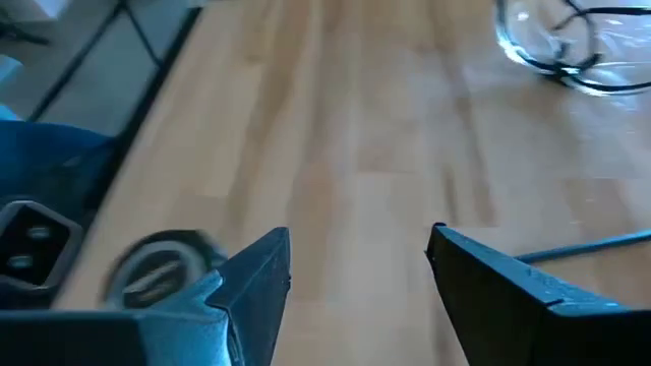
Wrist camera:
What's the depth of point (504, 322) in this frame (centimetres)? Just the number.

6.8

How far away from the viewer does point (262, 39) sit (centimetres)? Just the number.

33.8

Distance of point (305, 101) from the lens (centimetres)? Just the number.

27.8

what depth is point (467, 351) at
Give it in centimetres. Just the number.

8.3

